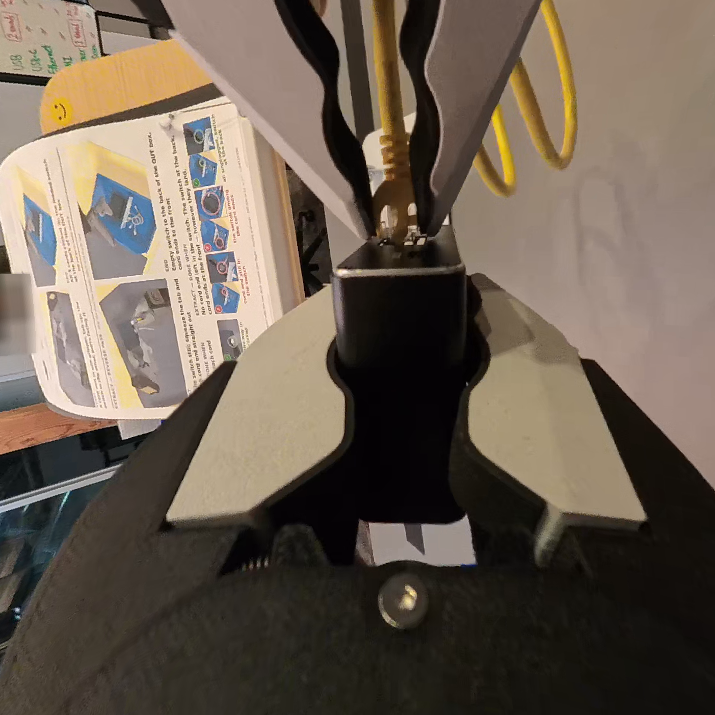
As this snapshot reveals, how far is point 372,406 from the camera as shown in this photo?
0.305 ft

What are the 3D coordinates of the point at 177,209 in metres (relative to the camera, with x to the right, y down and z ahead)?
(-0.161, -0.139, 0.386)

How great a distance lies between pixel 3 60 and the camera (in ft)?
3.67

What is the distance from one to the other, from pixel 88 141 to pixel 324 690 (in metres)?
0.48

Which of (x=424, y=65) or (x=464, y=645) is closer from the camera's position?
(x=464, y=645)

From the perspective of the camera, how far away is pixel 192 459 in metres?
0.08

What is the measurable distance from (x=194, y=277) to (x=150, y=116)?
0.15 meters

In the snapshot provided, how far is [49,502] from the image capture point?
14.939ft

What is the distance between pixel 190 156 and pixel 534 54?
0.30 m

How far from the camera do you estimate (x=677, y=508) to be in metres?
0.06

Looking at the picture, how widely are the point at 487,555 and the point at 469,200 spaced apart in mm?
364

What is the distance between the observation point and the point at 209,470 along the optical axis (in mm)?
74

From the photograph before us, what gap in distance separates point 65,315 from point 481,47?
0.52m

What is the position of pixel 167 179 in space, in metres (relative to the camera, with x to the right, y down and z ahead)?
(-0.168, -0.165, 0.382)

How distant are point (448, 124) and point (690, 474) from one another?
78 millimetres

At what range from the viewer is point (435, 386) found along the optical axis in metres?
0.09

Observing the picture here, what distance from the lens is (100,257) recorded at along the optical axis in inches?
16.71

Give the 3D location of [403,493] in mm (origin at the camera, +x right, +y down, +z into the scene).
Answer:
(12, 31, 101)

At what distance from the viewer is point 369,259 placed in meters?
0.09
